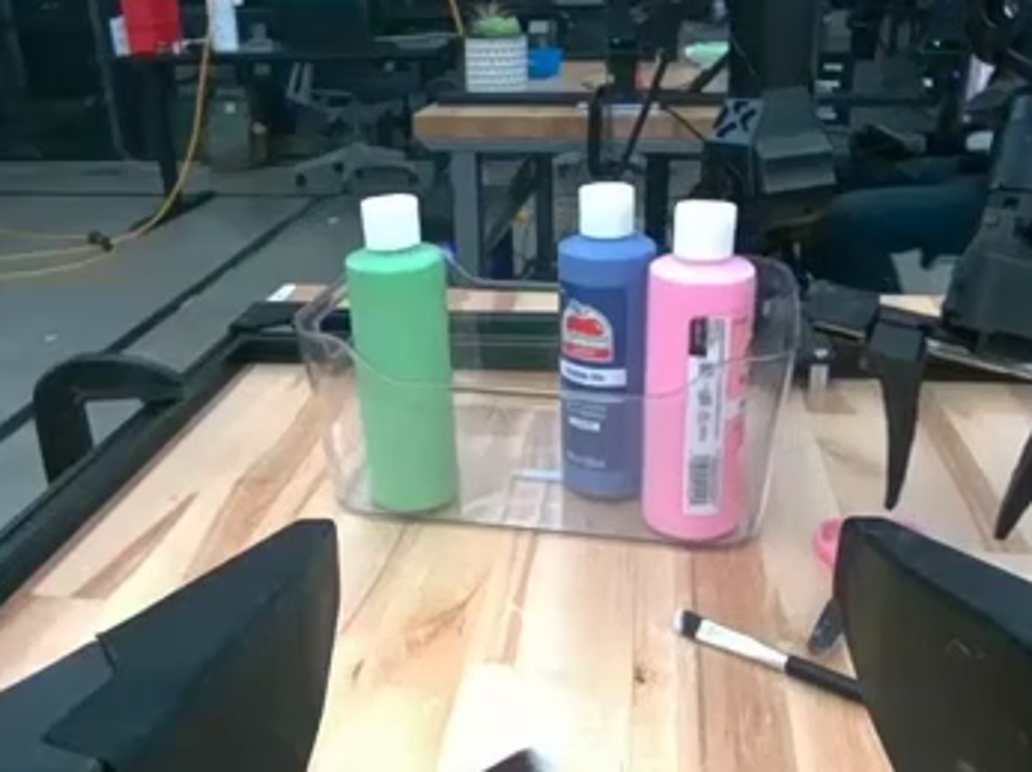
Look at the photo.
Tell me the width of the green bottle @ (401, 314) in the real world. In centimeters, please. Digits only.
4.5
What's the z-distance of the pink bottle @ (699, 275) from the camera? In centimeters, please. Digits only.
43.2
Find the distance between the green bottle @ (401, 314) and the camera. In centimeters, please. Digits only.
47.1
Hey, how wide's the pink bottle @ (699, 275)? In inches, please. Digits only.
1.8
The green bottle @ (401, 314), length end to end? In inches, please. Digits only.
6.5
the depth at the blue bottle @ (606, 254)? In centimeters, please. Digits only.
45.2
